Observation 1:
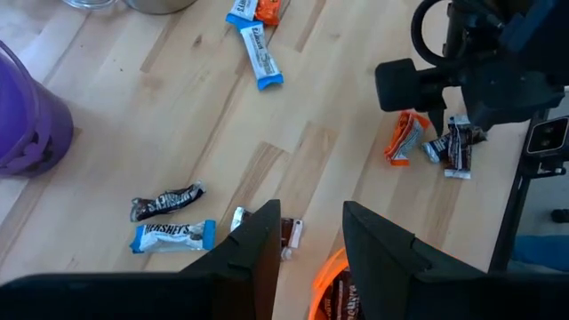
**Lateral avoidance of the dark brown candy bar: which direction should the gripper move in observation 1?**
right

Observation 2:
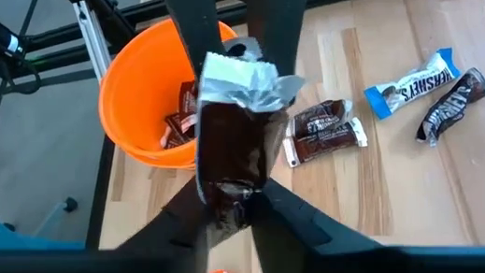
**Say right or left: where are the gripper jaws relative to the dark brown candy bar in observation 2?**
left

